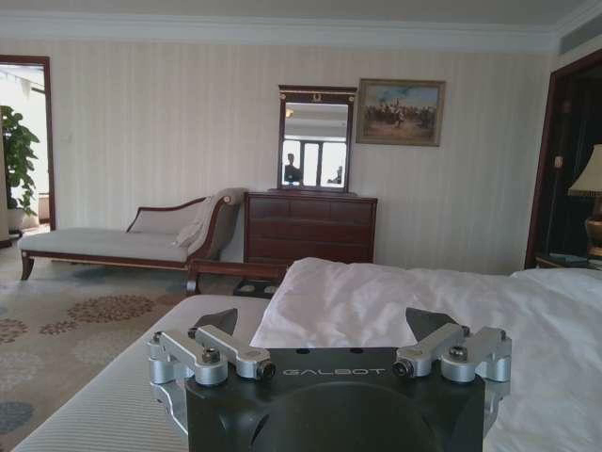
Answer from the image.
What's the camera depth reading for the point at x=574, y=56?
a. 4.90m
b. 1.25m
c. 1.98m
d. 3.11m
d

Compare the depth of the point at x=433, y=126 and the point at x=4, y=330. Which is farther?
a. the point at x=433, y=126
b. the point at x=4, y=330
a

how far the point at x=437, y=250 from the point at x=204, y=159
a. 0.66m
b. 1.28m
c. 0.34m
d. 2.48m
d

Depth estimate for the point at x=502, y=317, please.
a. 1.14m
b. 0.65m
a

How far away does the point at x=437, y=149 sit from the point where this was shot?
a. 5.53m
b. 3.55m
b

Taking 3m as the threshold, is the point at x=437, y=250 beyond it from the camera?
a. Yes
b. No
a

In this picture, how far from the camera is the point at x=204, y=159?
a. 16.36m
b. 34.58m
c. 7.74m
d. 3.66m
d

